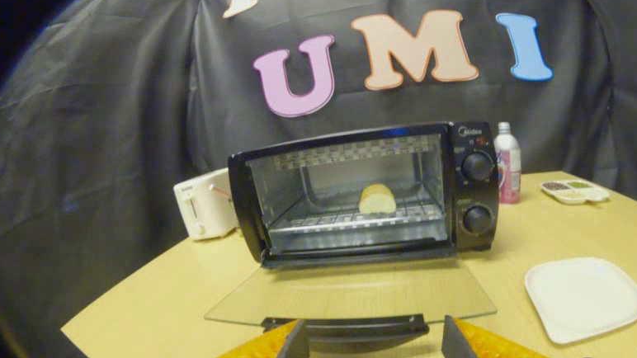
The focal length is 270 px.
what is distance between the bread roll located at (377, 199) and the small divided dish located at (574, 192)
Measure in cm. about 47.5 cm
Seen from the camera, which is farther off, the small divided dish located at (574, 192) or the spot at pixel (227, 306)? the small divided dish located at (574, 192)
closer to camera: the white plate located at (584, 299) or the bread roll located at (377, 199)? the white plate
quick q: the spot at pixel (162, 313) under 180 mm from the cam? nope
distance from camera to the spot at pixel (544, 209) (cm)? about 39.2 cm
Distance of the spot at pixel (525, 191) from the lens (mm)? about 513 mm
